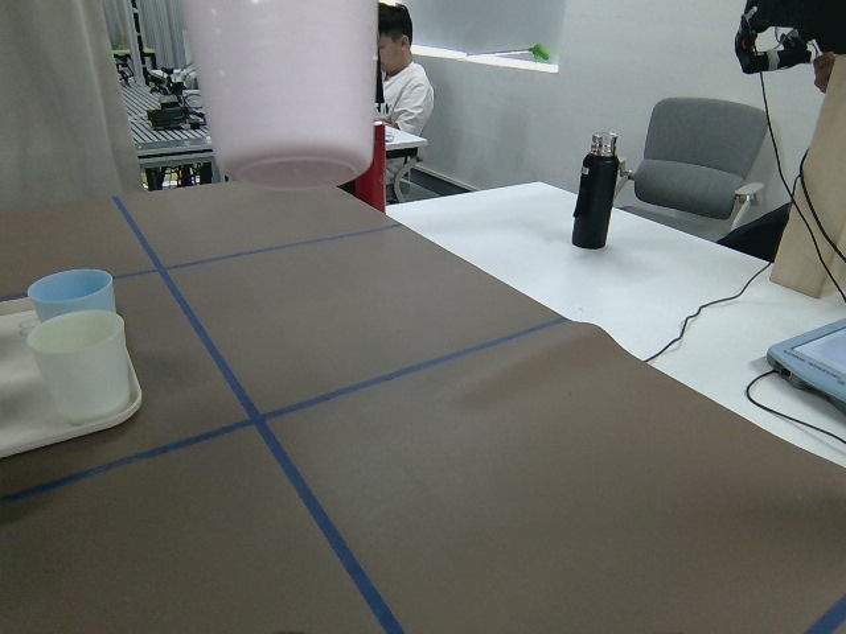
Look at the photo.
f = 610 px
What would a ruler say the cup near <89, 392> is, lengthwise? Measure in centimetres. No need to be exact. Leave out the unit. 10
